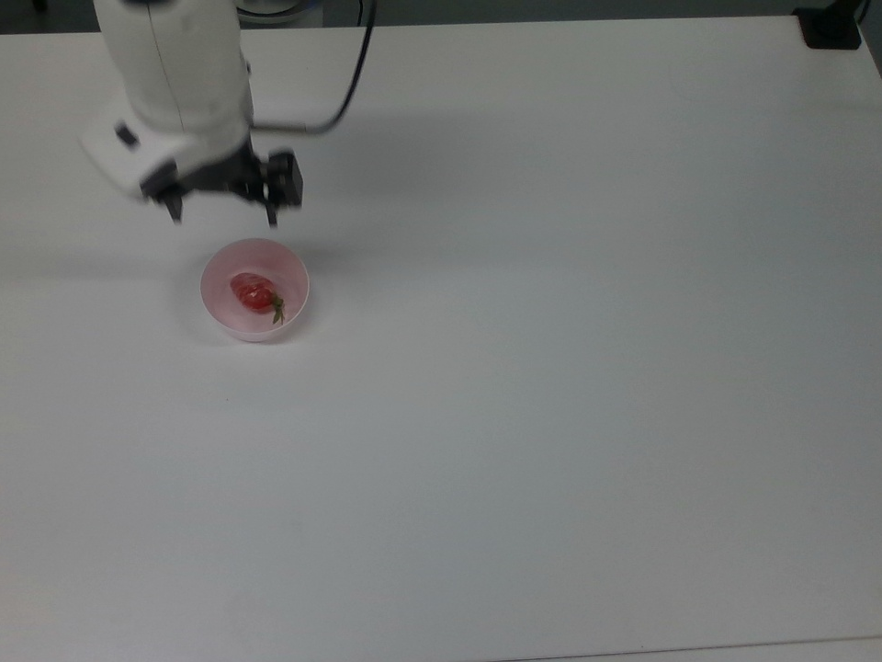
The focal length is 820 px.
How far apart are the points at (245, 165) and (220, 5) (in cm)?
18.8
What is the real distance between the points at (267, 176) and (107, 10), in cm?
27.1
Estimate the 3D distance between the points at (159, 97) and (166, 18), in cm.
7.9
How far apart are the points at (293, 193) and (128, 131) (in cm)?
17.5
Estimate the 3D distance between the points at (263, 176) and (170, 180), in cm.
8.2
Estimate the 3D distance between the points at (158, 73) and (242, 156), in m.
0.144
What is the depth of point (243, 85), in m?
0.574
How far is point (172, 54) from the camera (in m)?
0.495
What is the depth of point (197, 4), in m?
0.472
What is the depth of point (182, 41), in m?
0.489
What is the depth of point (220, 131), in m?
0.585
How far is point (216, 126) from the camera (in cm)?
57.6
